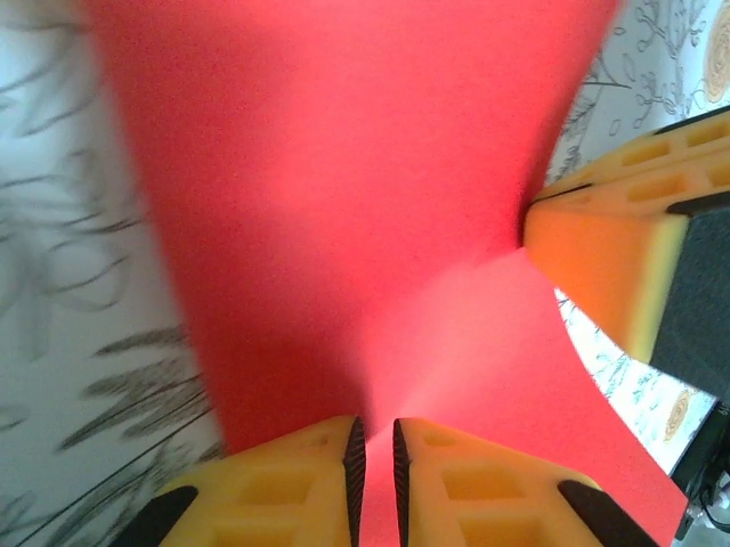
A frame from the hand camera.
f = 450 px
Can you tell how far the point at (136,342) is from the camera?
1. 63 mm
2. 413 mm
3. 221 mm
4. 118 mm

1. 63 mm

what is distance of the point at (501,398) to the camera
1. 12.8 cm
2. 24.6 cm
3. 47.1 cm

1. 12.8 cm

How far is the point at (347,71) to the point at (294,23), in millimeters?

11 mm.

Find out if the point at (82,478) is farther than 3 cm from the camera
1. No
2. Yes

2. Yes

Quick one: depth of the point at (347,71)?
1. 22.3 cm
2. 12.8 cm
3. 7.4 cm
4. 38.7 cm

3. 7.4 cm

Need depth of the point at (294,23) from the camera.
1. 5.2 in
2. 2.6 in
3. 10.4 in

2. 2.6 in

